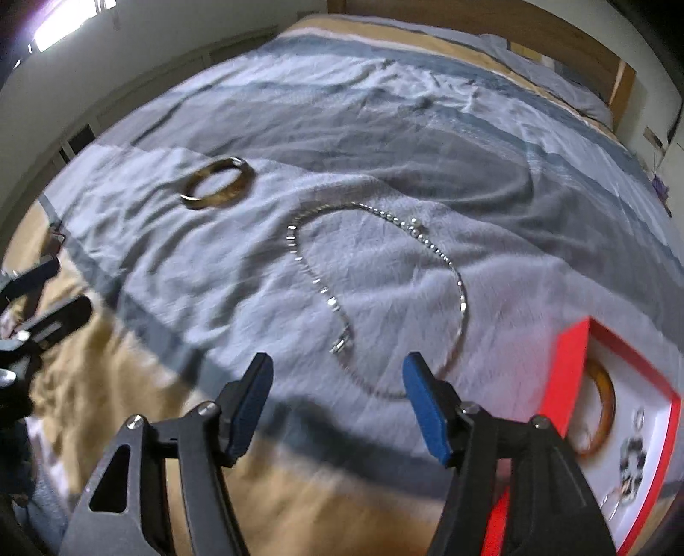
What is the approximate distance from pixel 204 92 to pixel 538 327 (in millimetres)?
703

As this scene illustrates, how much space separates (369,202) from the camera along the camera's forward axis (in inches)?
7.83

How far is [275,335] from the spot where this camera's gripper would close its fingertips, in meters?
0.043

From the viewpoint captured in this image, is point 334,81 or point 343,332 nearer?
point 343,332

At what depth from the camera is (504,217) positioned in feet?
0.633

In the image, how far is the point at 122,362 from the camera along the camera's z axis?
0.135m

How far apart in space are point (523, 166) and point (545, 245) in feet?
0.454

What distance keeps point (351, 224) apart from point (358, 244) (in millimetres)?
19

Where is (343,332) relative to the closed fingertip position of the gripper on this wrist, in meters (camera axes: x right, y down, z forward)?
(0.002, -0.011, 0.019)

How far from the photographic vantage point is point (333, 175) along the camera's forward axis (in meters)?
0.216

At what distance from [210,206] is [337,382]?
183 mm

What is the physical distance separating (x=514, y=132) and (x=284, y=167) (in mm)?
368

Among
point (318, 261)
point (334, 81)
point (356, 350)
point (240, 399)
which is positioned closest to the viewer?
point (240, 399)

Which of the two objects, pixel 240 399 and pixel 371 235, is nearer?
pixel 240 399

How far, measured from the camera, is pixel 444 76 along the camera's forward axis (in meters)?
0.450

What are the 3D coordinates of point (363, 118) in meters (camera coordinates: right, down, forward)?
(0.031, -0.211, 0.277)

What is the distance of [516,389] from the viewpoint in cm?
12.7

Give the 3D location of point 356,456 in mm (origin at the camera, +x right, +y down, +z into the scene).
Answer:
(9, 86, 115)

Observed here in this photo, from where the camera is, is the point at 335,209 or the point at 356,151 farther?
the point at 356,151

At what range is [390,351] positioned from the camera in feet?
0.468

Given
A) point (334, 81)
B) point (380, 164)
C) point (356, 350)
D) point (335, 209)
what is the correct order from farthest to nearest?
point (334, 81) → point (380, 164) → point (335, 209) → point (356, 350)

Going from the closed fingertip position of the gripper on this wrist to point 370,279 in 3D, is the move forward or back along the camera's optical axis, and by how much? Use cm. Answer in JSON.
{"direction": "forward", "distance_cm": 3.6}

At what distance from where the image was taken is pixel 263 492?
10.4 centimetres

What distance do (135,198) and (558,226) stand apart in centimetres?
46.1

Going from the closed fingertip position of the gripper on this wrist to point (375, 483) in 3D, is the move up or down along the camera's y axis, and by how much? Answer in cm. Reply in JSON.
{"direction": "down", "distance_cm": 6.4}

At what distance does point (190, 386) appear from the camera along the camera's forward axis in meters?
0.135

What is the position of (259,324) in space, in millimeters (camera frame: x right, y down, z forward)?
(-47, 22, 151)
